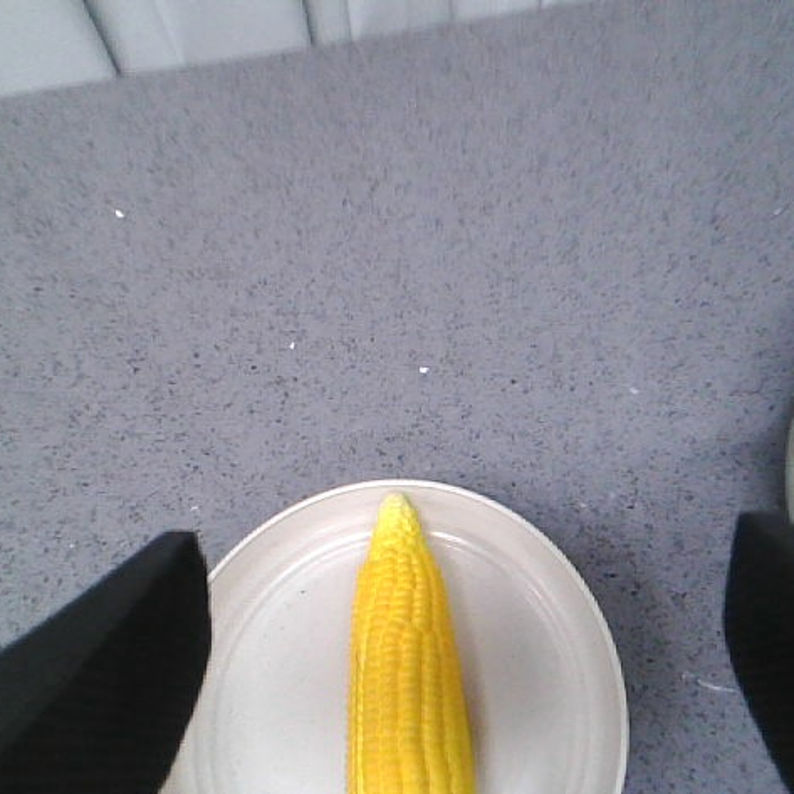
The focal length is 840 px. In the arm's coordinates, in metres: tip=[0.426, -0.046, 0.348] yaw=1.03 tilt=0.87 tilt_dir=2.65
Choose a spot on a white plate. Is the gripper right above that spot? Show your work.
White plate: at (267, 734)
Going straight down, the gripper lands at: (483, 736)
Gap right in the image ~ -0.091 m
Gap up in the image ~ 0.002 m
Image right, in the arm's axes = (cos(yaw), sin(yaw)) = (cos(1.03), sin(1.03)) = (0.515, 0.857)
Image up, in the arm's axes = (-sin(yaw), cos(yaw)) = (-0.857, 0.515)
Move = gap right * image right + gap up * image up = -0.091 * (0.515, 0.857) + 0.002 * (-0.857, 0.515) = (-0.049, -0.077) m
Goal = tip + move = (0.426, -0.046) + (-0.049, -0.077) = (0.377, -0.123) m
Distance to move = sqrt((-0.049)**2 + (-0.077)**2) = 0.091 m
Lined up (within 0.02 m)? 0.091 >= 0.02, so no
